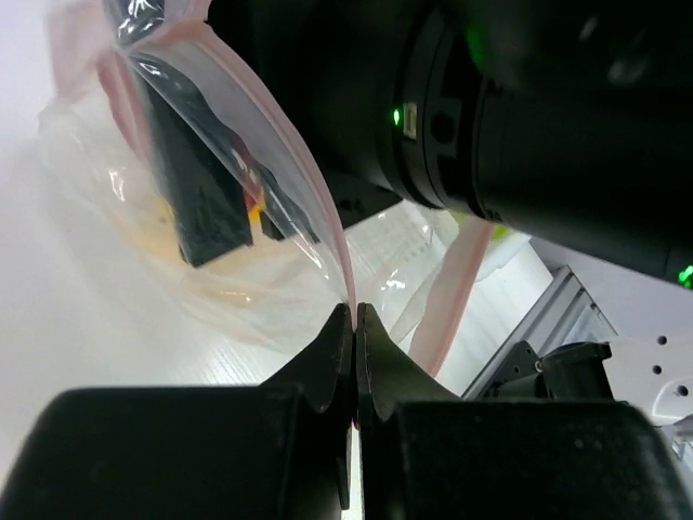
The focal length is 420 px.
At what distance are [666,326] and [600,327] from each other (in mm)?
87

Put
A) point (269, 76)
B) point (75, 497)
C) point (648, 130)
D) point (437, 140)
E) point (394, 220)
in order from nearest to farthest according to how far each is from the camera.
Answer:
point (75, 497), point (648, 130), point (437, 140), point (269, 76), point (394, 220)

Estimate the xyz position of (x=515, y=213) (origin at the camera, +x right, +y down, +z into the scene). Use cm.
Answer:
(3.3, -0.9, 8.5)

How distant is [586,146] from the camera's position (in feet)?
0.222

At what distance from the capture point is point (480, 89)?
7.7 centimetres

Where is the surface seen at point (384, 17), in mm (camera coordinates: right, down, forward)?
(7, -54, 93)

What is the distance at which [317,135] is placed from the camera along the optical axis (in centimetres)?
12.1

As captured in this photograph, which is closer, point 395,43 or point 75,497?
point 75,497

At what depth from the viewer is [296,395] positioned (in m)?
0.038

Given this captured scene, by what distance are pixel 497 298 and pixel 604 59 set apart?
1.684 feet

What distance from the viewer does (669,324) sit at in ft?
2.024

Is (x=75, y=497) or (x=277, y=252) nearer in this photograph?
(x=75, y=497)

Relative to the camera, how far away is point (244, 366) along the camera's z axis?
33.4 cm

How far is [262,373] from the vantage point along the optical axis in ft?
1.115

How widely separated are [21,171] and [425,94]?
33.7cm

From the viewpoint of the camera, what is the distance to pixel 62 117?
0.332 m

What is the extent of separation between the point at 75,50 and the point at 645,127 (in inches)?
17.19
